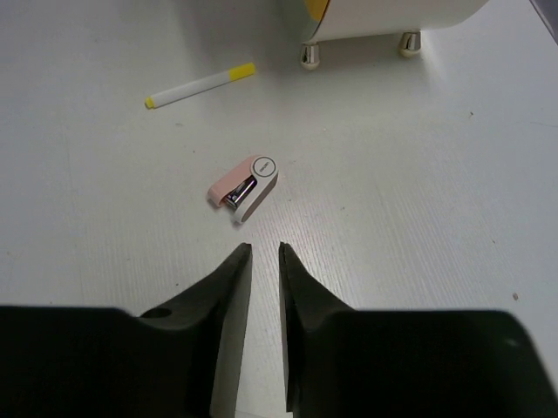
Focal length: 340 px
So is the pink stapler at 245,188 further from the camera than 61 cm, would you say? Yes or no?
no
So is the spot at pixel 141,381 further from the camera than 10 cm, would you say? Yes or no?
no
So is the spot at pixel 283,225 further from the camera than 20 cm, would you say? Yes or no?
yes
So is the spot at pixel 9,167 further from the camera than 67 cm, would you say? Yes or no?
no
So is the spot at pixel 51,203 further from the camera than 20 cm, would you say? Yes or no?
yes
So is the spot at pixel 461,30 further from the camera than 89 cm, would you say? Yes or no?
no
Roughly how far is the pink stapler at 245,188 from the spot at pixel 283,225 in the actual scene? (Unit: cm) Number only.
5.1
